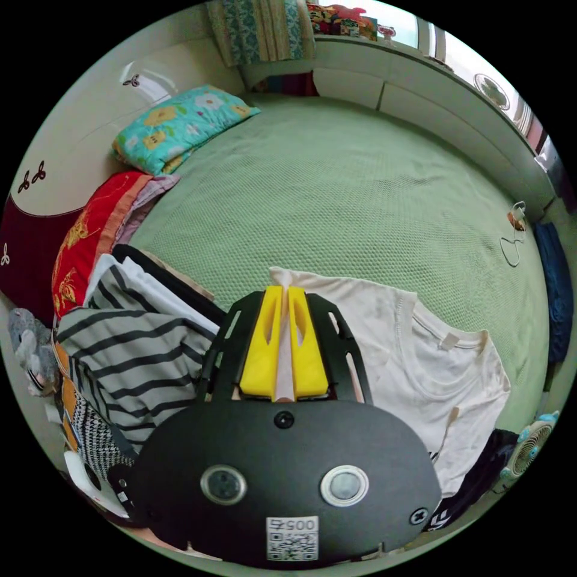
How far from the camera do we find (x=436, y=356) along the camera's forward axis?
165mm

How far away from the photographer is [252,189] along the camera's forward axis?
282mm

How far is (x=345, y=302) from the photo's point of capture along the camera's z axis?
201 millimetres

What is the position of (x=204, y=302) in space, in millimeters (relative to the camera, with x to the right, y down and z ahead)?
(-112, 12, 200)

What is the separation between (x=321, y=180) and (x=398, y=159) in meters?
0.27

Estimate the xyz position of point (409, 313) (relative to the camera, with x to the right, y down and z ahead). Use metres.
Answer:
(0.158, 0.027, 0.189)

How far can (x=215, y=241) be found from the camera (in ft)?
0.82

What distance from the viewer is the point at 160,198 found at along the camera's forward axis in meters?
0.32

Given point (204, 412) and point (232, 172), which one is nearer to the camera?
point (204, 412)

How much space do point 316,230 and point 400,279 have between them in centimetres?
14.2

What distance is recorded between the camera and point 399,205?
25.2cm

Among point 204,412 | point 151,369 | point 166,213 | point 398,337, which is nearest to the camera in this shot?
point 204,412

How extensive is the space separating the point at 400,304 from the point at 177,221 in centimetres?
42.2

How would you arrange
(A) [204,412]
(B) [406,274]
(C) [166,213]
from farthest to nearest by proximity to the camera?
(C) [166,213] > (B) [406,274] > (A) [204,412]

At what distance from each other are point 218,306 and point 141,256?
0.17 m

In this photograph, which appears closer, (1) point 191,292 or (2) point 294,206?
(1) point 191,292

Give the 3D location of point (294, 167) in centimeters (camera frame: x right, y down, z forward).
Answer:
(0.8, -26.1, 29.3)

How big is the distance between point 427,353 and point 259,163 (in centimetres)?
47.1

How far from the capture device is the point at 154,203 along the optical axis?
1.016 feet

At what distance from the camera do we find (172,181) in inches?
12.37

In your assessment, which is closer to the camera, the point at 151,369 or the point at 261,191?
the point at 151,369

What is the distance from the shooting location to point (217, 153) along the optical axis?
35.0cm

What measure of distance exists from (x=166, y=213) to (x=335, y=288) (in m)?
0.40
